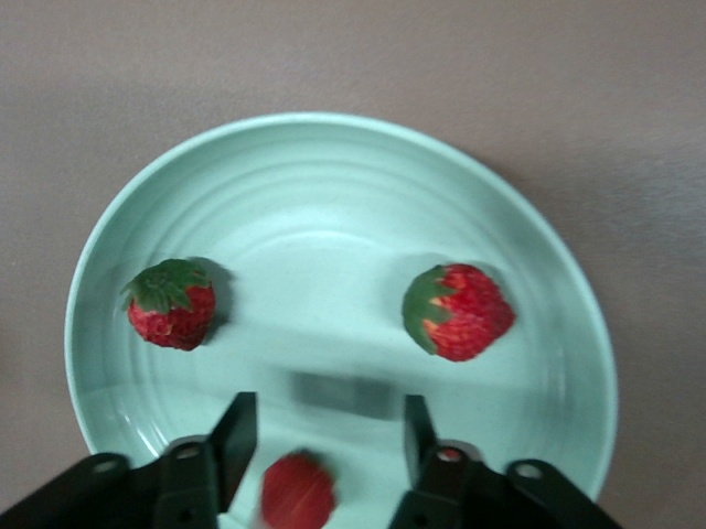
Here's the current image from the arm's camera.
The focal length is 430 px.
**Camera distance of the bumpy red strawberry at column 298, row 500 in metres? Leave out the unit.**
0.167

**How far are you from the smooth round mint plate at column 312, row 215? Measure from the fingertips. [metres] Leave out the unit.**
0.082

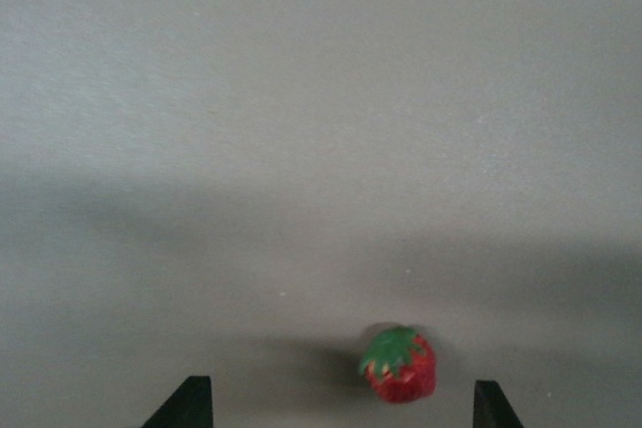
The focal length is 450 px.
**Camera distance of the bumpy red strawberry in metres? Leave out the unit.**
0.186

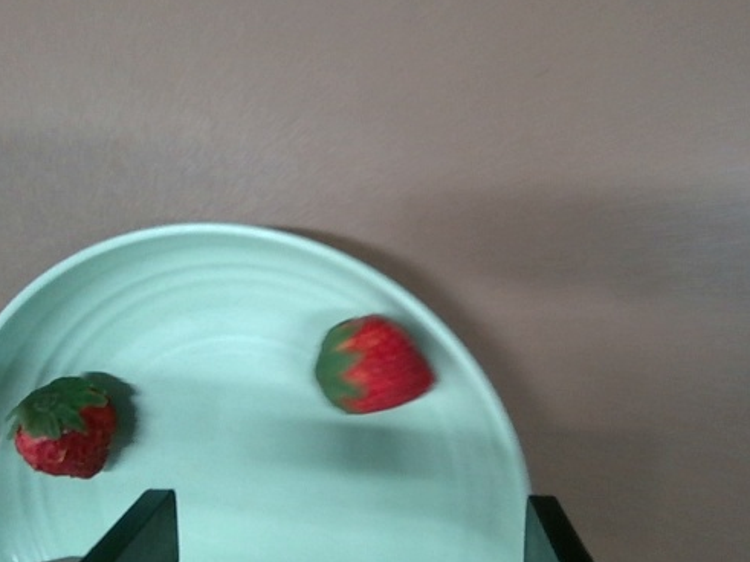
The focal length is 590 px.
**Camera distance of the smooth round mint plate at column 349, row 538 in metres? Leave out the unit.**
0.211

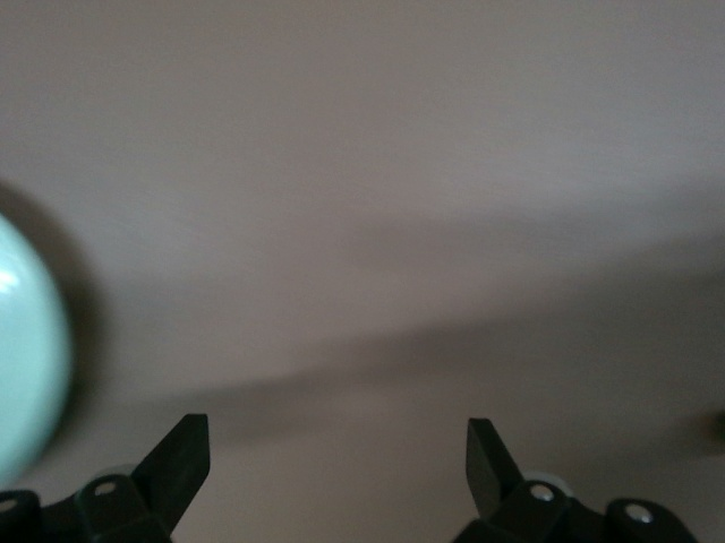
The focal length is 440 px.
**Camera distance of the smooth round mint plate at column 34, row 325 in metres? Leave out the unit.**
0.239

